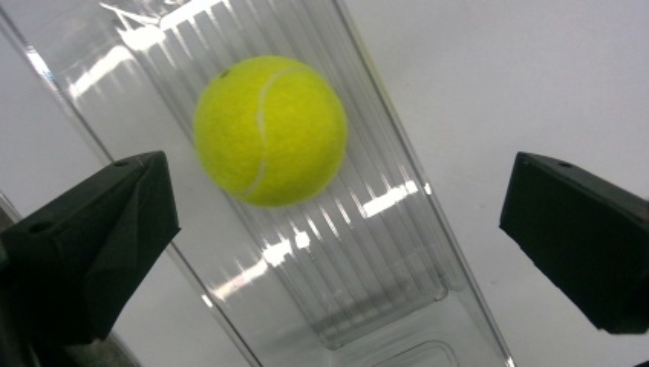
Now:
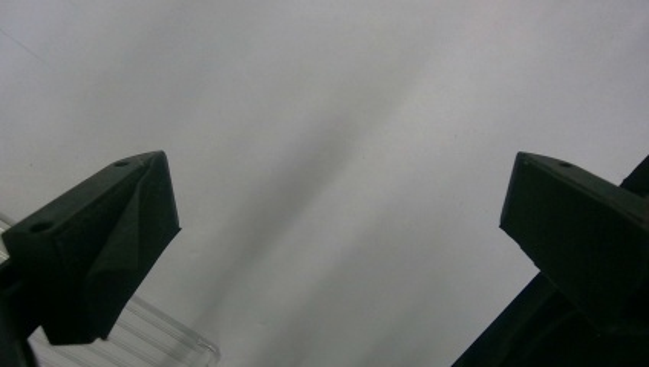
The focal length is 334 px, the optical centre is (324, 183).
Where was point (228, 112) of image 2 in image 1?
[573, 104]
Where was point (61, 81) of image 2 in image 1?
[470, 26]
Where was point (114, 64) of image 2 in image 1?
[515, 29]
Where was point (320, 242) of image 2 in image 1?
hidden
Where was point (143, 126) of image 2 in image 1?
[506, 87]
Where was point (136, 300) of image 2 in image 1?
[417, 223]
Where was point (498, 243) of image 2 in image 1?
out of view
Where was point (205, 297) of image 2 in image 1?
[467, 242]
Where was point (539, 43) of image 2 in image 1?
out of view
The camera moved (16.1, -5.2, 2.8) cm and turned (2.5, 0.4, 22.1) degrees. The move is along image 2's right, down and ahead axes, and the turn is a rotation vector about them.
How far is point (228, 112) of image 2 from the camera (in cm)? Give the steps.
Same point in image 1: (573, 104)
Lens distortion: small
Without the rotation = (573, 104) rotated by (-2.5, -0.4, -22.1) degrees = (522, 34)
Disparity in x = 522 - 228 = 294 px
Pixels from centre = 522 - 324 = 198 px
Depth = (focal length · move right - pixels from centre · move ahead) / disparity = (334 · 16.1 - 198 · 2.8) / 294 = (5377.4 - 554.4) / 294 = 4823 / 294 = 16.4 cm
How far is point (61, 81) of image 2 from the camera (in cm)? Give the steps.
Same point in image 1: (470, 26)
Lens distortion: small
Without the rotation = (470, 26) rotated by (-2.5, -0.4, -22.1) degrees = (399, 2)
Disparity in x = 399 - 61 = 338 px
Pixels from centre = 399 - 324 = 75 px
Depth = (focal length · move right - pixels from centre · move ahead) / disparity = (334 · 16.1 - 75 · 2.8) / 338 = (5377.4 - 210) / 338 = 5167.4 / 338 = 15.3 cm
